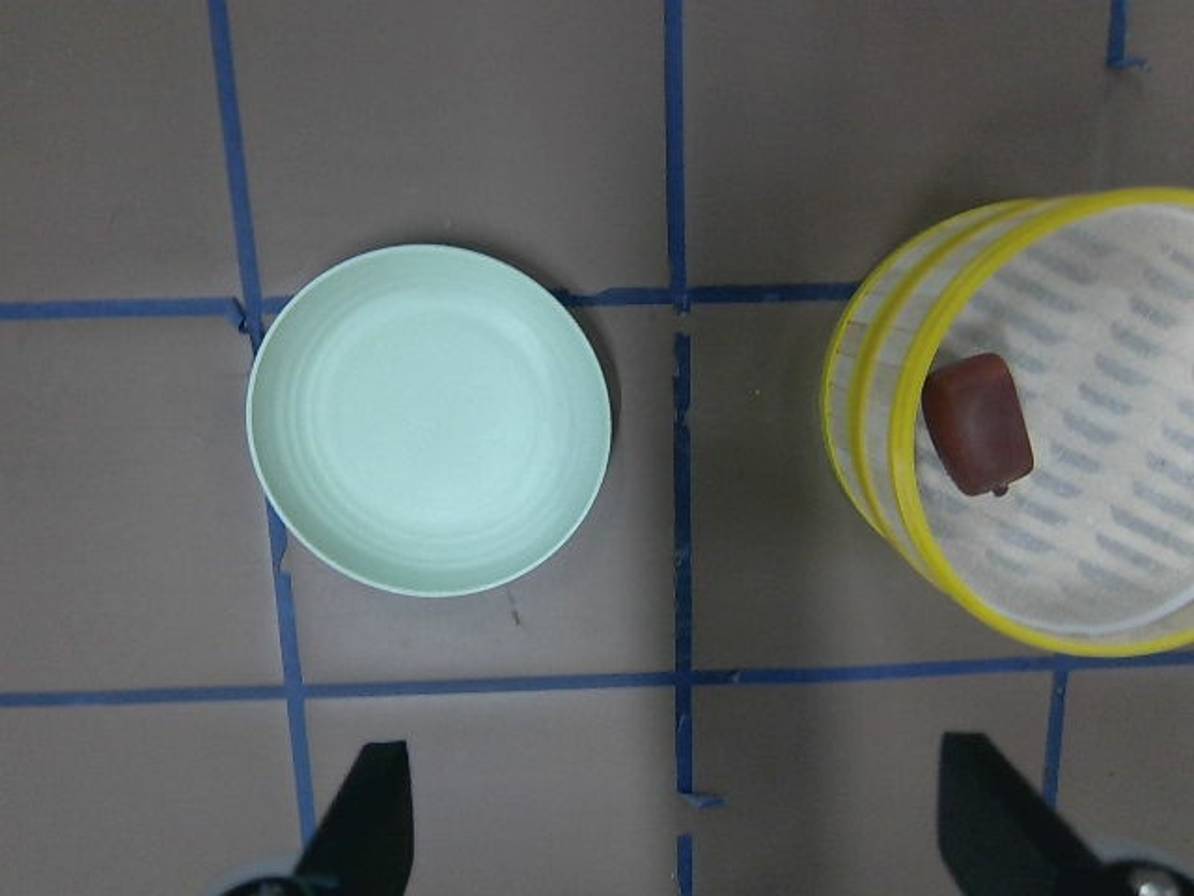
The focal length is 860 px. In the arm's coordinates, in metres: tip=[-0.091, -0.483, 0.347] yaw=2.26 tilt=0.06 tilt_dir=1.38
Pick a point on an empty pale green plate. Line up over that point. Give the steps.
Empty pale green plate: at (431, 420)
Spot straight below the gripper: (606, 461)
Error right in the picture: about -0.099 m
Error up in the picture: about 0.022 m
Picture right, in the arm's axes = (cos(yaw), sin(yaw)) = (cos(2.26), sin(2.26)) = (-0.636, 0.772)
Picture up, in the arm's axes = (-sin(yaw), cos(yaw)) = (-0.772, -0.636)
Move = error right * picture right + error up * picture up = -0.099 * (-0.636, 0.772) + 0.022 * (-0.772, -0.636) = (0.046, -0.090) m
Goal = tip + move = (-0.091, -0.483) + (0.046, -0.090) = (-0.045, -0.573) m
Length of the move = sqrt(0.046^2 + (-0.090)^2) = 0.101 m
Already lined up (within 0.02 m)? 0.101 >= 0.02, so no
